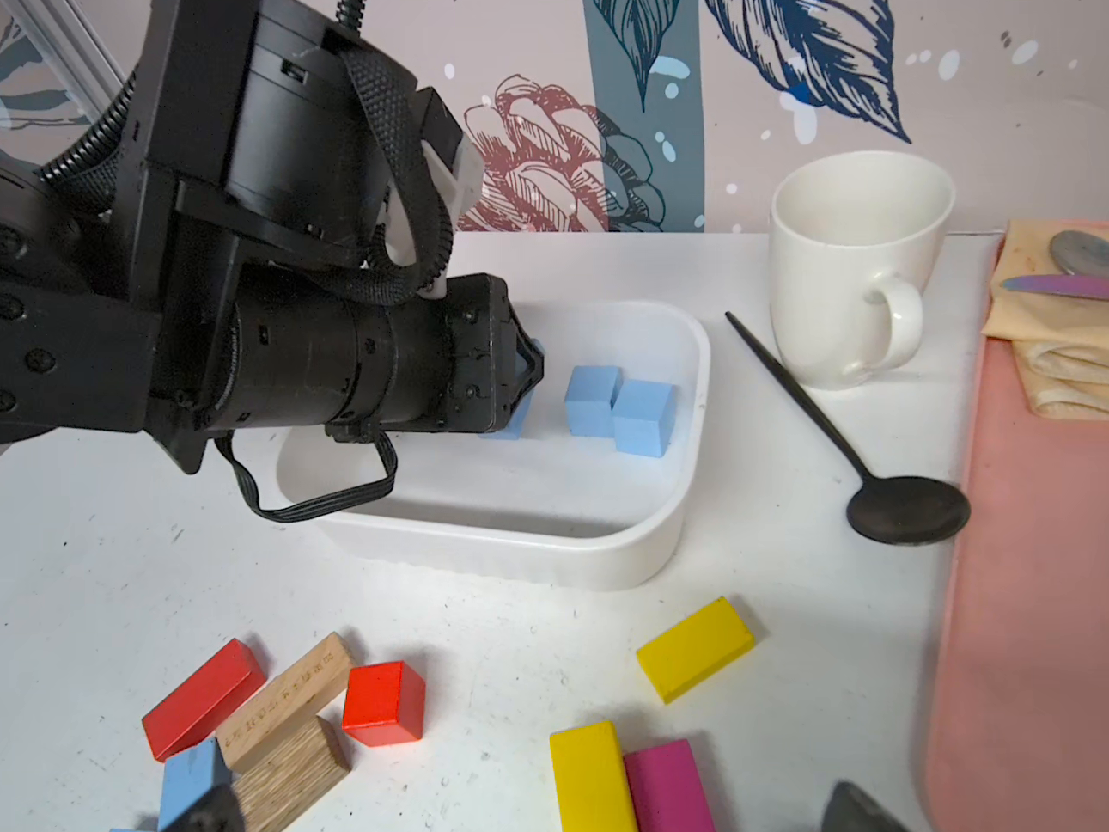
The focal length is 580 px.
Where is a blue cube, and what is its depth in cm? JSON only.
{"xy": [643, 412], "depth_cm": 33.7}
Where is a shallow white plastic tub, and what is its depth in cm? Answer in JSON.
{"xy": [551, 508], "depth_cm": 35.1}
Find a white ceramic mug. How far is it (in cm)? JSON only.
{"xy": [861, 211], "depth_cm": 32.2}
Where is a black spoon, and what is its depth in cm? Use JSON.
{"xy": [901, 512], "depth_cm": 27.7}
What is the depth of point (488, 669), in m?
0.304
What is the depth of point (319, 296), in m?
0.205
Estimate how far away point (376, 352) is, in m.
0.225
